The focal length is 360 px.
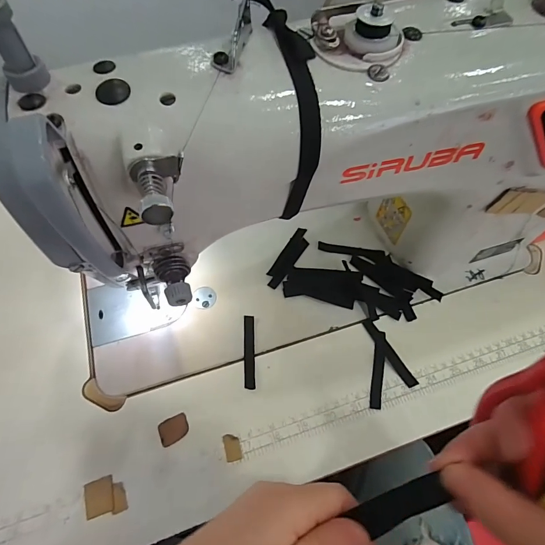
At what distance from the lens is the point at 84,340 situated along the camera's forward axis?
34.7cm

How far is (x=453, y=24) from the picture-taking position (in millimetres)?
208

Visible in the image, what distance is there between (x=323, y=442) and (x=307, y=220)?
23.1cm

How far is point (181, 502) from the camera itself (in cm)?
28.0

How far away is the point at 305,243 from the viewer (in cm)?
40.7

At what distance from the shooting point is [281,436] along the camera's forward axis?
31.3 cm

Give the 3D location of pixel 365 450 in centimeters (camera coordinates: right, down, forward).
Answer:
(7.9, 15.0, 30.7)

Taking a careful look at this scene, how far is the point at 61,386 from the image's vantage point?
329 millimetres

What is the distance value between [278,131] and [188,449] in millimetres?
260

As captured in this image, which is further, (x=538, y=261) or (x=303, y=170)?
(x=538, y=261)

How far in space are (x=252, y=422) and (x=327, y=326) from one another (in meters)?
0.115

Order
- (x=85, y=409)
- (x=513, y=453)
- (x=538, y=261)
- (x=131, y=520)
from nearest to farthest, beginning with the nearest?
(x=513, y=453) → (x=131, y=520) → (x=85, y=409) → (x=538, y=261)

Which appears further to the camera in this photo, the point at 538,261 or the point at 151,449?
the point at 538,261

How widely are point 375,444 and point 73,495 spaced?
248 mm

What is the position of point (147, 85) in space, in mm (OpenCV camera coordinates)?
(-62, -92, 179)

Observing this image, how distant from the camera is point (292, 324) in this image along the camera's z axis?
1.191 ft

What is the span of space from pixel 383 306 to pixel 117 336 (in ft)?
0.872

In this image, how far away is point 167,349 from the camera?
349mm

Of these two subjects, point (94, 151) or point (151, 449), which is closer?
point (94, 151)

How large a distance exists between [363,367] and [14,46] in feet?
1.084

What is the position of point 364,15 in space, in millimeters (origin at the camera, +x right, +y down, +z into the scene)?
(47, -132, 187)

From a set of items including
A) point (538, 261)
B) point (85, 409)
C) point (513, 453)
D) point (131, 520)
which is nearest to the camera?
point (513, 453)

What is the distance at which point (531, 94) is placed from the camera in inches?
7.96
